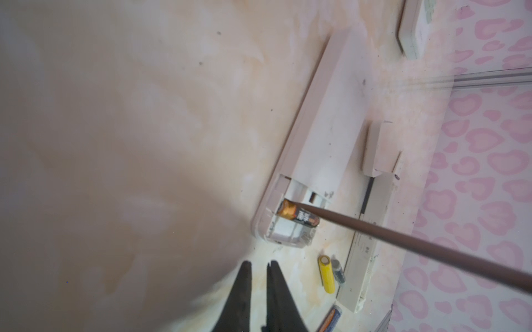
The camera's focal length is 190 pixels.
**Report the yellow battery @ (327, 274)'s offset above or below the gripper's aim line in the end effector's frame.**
The gripper should go 0.07 meters down.

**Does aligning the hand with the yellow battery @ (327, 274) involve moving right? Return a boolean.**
True

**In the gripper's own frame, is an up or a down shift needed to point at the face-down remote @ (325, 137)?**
Shift up.

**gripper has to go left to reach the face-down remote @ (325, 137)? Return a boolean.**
False

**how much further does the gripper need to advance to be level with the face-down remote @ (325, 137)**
About 0.04 meters along the axis.

